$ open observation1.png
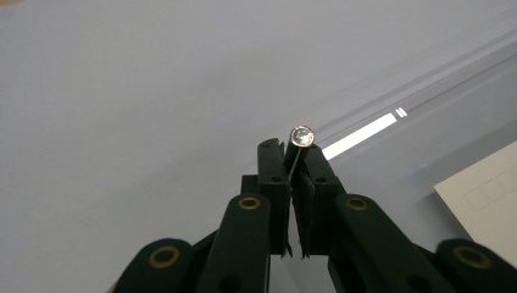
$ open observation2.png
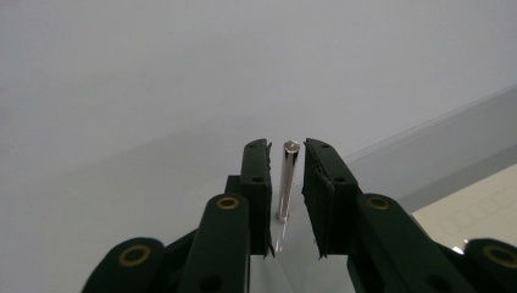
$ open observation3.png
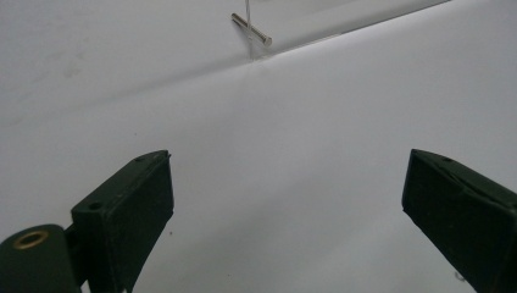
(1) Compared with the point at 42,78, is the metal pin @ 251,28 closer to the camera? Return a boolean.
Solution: False
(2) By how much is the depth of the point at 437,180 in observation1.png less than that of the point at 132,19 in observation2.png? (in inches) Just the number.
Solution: 2.3
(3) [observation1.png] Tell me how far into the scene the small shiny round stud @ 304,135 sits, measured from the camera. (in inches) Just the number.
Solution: 3.2
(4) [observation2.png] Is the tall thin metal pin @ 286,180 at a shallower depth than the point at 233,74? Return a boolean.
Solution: True
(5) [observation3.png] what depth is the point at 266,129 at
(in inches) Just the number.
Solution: 7.3
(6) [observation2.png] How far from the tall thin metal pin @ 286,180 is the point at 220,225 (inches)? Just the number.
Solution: 2.1
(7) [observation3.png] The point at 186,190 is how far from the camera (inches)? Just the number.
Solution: 6.2
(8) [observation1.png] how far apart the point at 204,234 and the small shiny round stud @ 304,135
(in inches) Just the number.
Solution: 3.3
